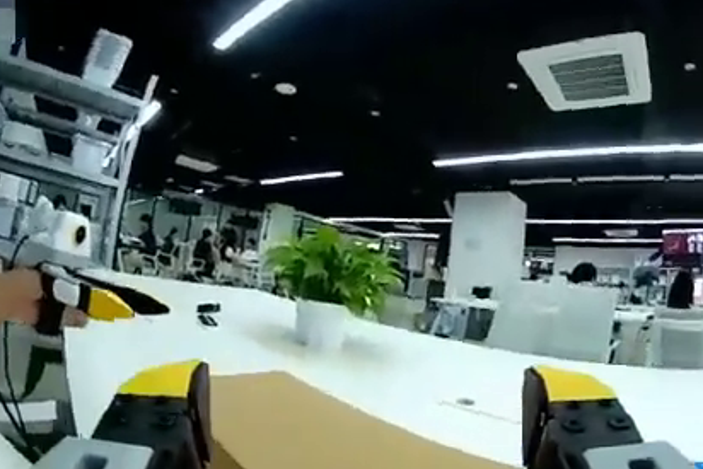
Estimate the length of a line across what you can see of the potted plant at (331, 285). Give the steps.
Actual size ~ 26.3 cm
Edges: (298, 300), (389, 261)
Size in pixels = sqrt((389 - 298)**2 + (300 - 261)**2) = 99 px
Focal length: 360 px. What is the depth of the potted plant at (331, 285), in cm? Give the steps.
Depth = focal length * actual size / size in pixels = 360 * 26.3 / 99 = 95.6 cm
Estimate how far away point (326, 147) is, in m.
4.790
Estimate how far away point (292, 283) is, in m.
0.949
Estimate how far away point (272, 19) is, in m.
2.496
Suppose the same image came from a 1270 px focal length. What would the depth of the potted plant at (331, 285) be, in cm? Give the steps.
Depth = focal length * actual size / size in pixels = 1270 * 26.3 / 99 = 337.4 cm
